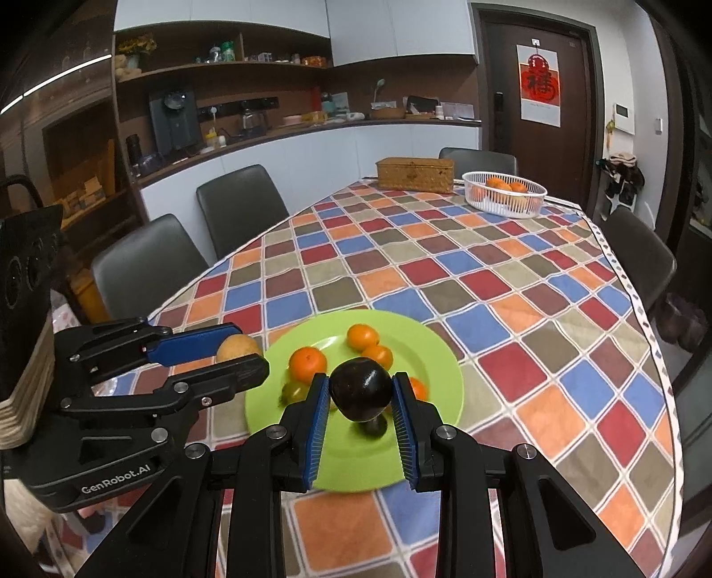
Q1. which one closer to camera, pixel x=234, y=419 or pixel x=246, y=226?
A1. pixel x=234, y=419

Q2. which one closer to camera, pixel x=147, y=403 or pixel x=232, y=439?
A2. pixel x=147, y=403

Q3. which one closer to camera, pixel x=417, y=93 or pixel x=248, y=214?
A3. pixel x=248, y=214

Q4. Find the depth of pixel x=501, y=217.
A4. about 61.9 cm

